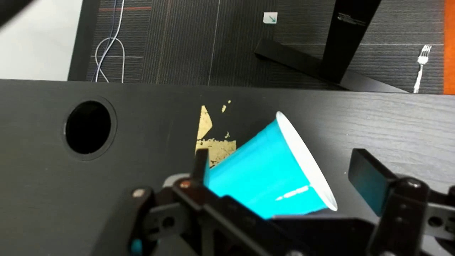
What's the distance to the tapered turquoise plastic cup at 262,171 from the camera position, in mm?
about 194 mm
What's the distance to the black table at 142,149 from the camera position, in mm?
about 325 mm
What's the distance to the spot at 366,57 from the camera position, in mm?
about 1002 mm
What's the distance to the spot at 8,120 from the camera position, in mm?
about 385 mm
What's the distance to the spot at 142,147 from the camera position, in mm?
about 326 mm
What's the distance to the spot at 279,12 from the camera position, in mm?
about 1109 mm
